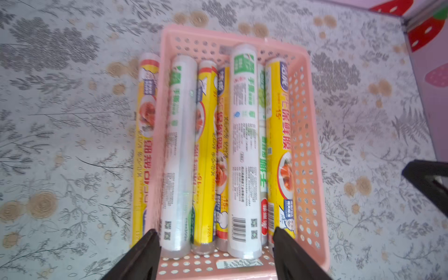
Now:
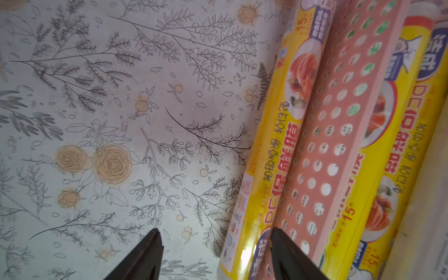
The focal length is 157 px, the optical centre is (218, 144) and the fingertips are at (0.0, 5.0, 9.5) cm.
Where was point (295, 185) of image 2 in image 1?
[158, 173]
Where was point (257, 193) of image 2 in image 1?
[136, 186]
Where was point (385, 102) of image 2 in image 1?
[200, 112]
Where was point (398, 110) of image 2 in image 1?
[208, 115]
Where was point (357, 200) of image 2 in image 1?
[201, 170]
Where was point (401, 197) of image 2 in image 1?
[227, 160]
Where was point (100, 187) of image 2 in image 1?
[35, 223]
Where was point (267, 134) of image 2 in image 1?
[135, 150]
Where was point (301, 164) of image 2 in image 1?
[159, 160]
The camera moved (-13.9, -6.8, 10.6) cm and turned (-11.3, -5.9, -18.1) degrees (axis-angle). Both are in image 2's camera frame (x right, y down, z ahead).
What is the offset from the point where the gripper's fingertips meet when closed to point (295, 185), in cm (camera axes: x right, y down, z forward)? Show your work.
Match in image 1: (158, 173)
Lens distortion: small
Without the rotation = (158, 173) rotated by (11.3, 5.9, 18.1) degrees = (175, 125)
Disparity in x = 175 - 295 = -120 px
Pixels from centre = 175 - 218 = -43 px
Depth = (focal length * move right - pixels from centre * move ahead) / disparity = (157 * (-13.9) - (-43) * 10.6) / (-120) = (-2182.3 - (-455.8)) / (-120) = -1726.5 / (-120) = 14.4 cm
Right of the camera ~ 7.0 cm
Down from the camera ~ 3.5 cm
From the fingertips = (right, down, depth) - fingertips = (7.0, 3.5, 14.4) - (0.0, 5.0, 9.5) = (7.0, -1.5, 4.9) cm
Between the fingers? no
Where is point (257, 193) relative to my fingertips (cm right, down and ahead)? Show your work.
Match in image 1: (136, 186)
Lens distortion: small
Without the rotation = (136, 186) rotated by (11.3, 5.9, 18.1) degrees = (153, 130)
Disparity in x = 153 - 257 = -104 px
Pixels from centre = 153 - 218 = -65 px
Depth = (focal length * move right - pixels from centre * move ahead) / disparity = (157 * (-13.9) - (-65) * 10.6) / (-104) = (-2182.3 - (-689)) / (-104) = -1493.3 / (-104) = 14.4 cm
Right of the camera ~ 3.6 cm
Down from the camera ~ 4.1 cm
From the fingertips = (right, down, depth) - fingertips = (3.6, 4.1, 14.4) - (0.0, 5.0, 9.5) = (3.6, -0.9, 4.9) cm
Between the fingers? no
